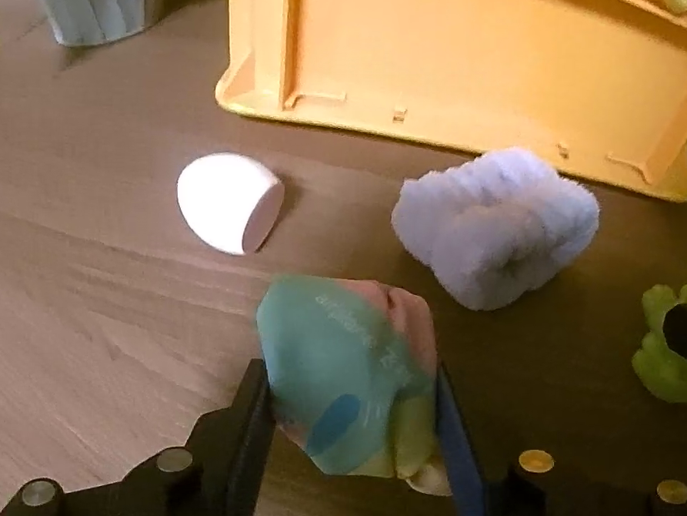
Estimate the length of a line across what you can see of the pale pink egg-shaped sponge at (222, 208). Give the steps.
True span ≈ 3.7 cm
Edges: (204, 242), (250, 158)
Span in the image = √((250 − 204)² + (242 − 158)²) = 96 px
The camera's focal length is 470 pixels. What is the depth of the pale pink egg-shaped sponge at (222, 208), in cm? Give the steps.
Distance = focal length × true span / span in the image = 470 × 3.7 / 96 = 18.1 cm
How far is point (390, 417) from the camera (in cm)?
10.1
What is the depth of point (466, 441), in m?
0.083
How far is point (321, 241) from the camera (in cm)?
20.1
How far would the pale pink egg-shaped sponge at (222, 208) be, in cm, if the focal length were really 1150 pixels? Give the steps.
Distance = focal length × true span / span in the image = 1150 × 3.7 / 96 = 44.3 cm
